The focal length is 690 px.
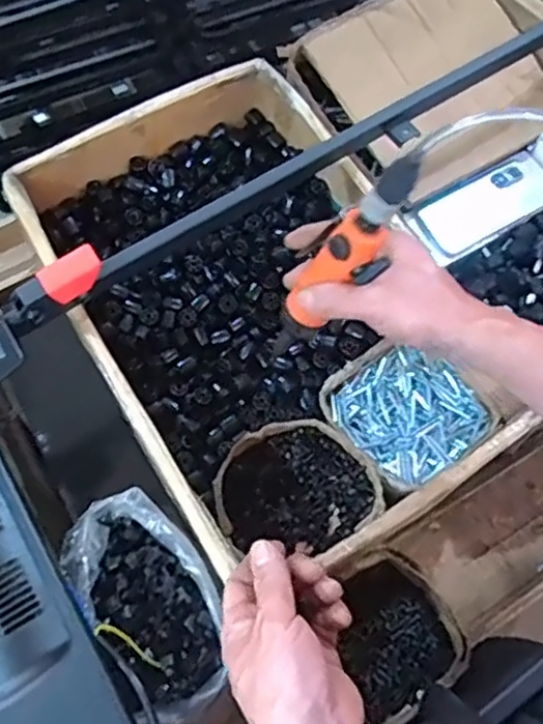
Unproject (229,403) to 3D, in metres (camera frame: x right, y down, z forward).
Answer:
(-0.048, 0.045, 0.793)

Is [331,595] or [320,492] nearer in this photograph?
[331,595]

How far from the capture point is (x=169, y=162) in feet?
2.764

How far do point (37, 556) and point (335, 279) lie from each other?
317 mm

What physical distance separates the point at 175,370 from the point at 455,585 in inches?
15.74

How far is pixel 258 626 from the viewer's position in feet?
1.579

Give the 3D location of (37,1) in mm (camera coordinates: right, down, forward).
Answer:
(-430, -662, 1195)

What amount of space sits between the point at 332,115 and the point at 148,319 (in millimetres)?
356

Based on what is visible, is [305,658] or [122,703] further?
[122,703]

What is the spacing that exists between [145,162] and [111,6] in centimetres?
71.4

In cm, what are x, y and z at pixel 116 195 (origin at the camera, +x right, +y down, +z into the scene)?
(-18.7, -20.2, 81.4)

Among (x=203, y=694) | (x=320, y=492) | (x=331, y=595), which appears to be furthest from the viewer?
(x=320, y=492)

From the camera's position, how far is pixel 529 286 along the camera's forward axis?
0.794 meters

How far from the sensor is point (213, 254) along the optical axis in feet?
2.696

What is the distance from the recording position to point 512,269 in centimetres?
82.2

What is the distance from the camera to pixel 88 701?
0.526 m

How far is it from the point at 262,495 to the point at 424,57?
59.6 centimetres

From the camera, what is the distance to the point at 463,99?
0.871 metres

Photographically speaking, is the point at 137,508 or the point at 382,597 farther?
the point at 382,597

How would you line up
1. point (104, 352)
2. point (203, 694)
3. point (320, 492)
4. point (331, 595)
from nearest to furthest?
point (331, 595), point (203, 694), point (104, 352), point (320, 492)

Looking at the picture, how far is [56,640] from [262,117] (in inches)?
25.45

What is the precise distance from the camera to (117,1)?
52.55 inches

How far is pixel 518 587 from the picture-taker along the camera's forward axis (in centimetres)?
82.2
